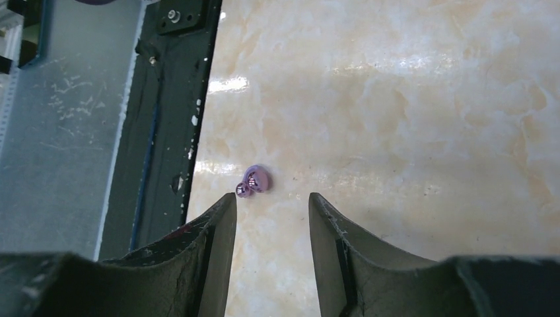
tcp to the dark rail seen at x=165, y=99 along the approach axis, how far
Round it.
approx. 0.17 metres
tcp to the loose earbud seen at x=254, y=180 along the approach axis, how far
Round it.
approx. 0.05 metres
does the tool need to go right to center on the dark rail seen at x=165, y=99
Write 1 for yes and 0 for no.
0
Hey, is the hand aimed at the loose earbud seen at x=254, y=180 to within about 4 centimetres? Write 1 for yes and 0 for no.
0
